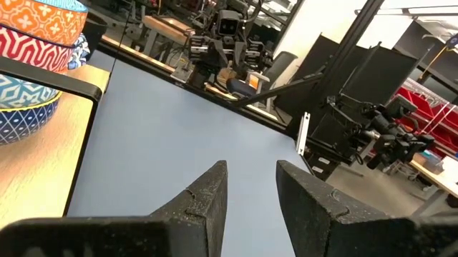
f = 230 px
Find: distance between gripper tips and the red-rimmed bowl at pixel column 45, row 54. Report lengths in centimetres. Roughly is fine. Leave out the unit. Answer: 18
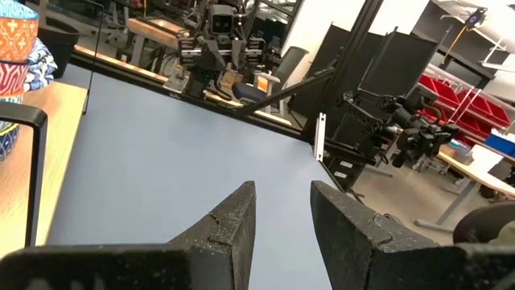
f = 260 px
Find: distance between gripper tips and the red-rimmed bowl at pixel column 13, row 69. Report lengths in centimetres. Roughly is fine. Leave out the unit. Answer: 20
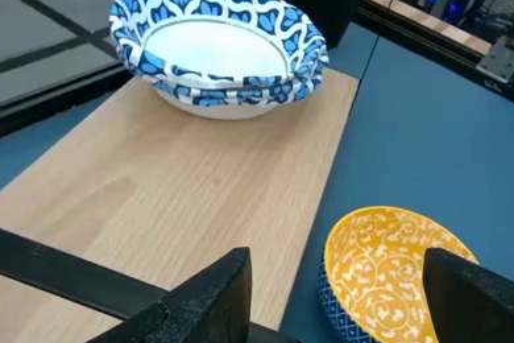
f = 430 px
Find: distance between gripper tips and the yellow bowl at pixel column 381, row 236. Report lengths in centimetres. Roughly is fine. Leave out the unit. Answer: 24
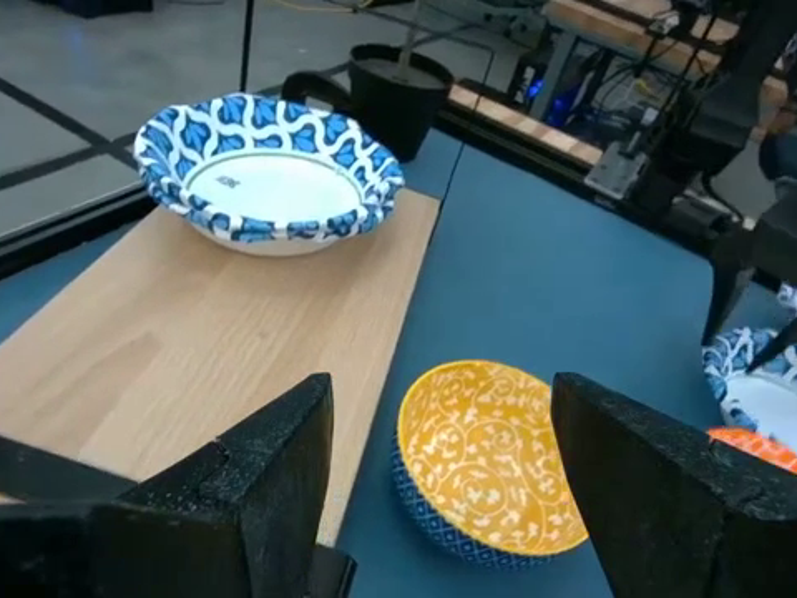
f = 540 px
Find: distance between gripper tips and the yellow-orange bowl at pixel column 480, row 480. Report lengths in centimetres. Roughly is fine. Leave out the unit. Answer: 24
